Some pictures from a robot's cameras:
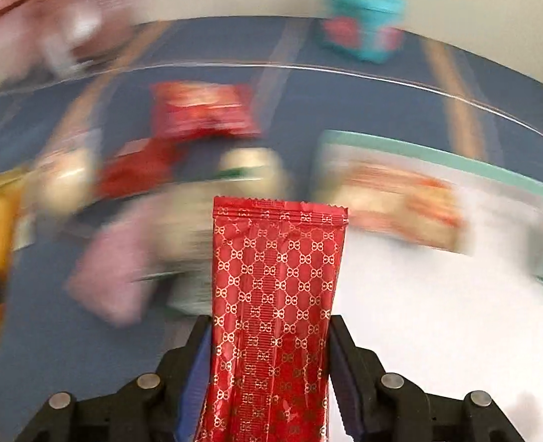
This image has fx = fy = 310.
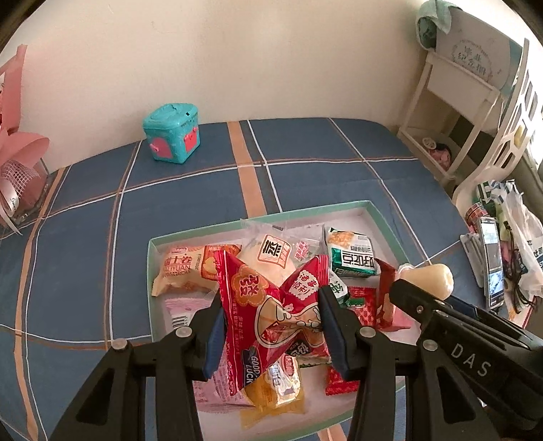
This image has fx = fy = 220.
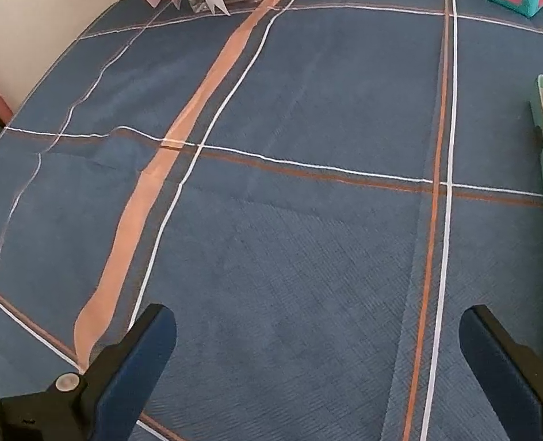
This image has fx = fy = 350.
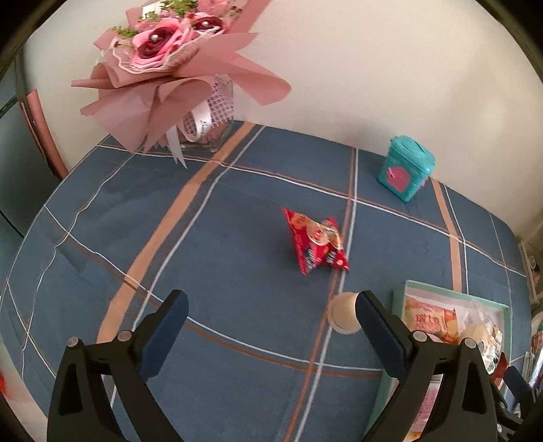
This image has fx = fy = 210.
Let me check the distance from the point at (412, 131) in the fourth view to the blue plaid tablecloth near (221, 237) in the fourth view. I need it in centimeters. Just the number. 40.0
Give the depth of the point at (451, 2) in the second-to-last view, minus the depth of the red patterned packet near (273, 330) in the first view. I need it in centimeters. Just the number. 20.8
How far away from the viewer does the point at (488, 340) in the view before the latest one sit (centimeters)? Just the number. 8.0
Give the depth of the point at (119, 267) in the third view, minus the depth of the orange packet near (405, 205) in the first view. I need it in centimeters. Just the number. 7.6
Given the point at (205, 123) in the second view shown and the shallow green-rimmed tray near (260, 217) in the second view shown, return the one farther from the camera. point at (205, 123) in the second view shown
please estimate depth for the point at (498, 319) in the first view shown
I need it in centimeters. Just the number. 16.3
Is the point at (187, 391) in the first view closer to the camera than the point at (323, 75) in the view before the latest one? Yes
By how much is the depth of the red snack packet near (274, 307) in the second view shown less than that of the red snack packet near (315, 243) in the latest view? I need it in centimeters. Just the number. 10.6
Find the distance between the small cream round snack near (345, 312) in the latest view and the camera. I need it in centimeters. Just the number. 18.1
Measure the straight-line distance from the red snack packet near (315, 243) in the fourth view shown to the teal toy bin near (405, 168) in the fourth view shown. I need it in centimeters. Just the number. 21.0
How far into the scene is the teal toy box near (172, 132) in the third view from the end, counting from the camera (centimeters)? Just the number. 29.0
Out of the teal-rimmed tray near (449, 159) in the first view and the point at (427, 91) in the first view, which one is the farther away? point at (427, 91) in the first view
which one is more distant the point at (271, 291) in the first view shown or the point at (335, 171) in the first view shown point at (335, 171) in the first view shown
